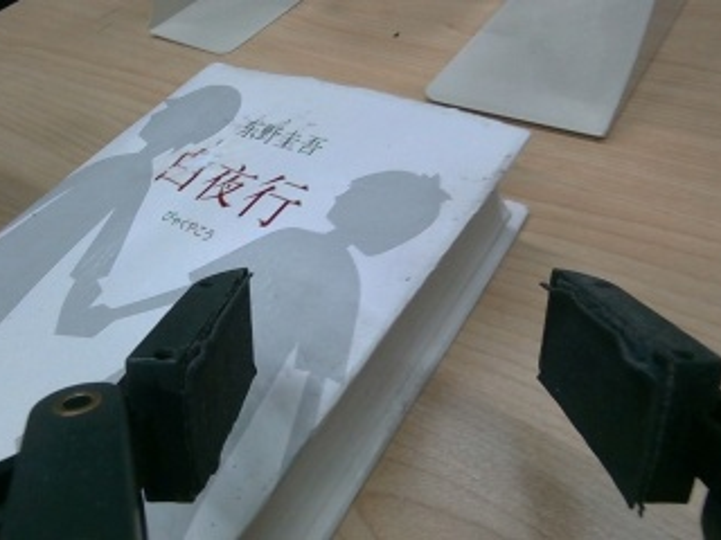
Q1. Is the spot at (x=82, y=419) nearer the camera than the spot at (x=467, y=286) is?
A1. yep

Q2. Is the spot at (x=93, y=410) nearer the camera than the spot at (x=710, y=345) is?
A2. yep

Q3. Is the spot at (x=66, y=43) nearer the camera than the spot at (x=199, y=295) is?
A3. nope

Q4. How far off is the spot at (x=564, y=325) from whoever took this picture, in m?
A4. 0.087 metres

